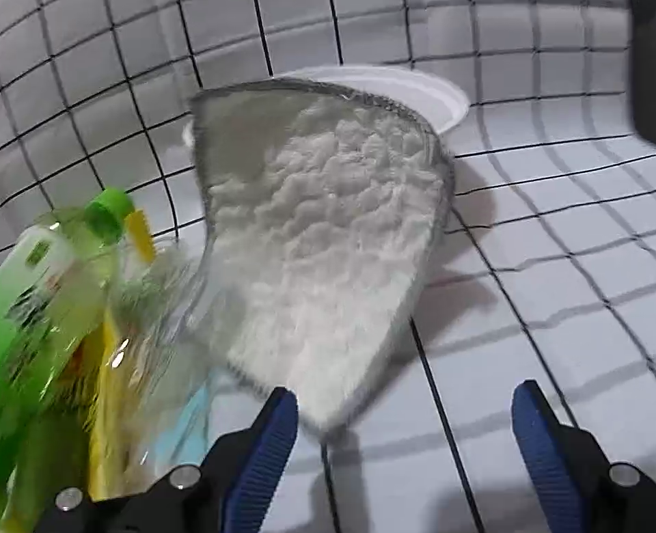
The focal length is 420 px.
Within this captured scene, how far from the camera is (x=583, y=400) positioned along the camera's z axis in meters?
0.14

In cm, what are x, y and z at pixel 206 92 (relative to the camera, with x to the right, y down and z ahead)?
(-4.3, -5.9, 13.2)

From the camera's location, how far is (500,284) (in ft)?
0.63

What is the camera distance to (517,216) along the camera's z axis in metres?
0.23

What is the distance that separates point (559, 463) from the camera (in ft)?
0.23

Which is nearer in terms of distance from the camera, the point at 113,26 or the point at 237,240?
the point at 237,240

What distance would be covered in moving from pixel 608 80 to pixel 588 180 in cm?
10.4

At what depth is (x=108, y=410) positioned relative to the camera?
0.15 m

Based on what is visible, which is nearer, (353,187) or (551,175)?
(353,187)

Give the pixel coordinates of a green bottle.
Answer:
(1, 349)

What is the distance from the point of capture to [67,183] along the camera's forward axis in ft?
0.87

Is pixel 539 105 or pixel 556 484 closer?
pixel 556 484

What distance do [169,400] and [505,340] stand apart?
0.15m

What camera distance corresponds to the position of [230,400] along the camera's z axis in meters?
0.17

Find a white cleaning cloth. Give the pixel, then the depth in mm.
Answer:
[323,255], 169 mm

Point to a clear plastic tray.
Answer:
(131, 377)

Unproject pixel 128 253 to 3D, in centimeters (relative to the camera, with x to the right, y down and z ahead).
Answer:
(-11.1, -0.9, 21.5)

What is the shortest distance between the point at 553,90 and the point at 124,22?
0.31 meters

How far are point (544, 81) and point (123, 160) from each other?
312 mm

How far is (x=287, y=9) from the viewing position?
0.769ft
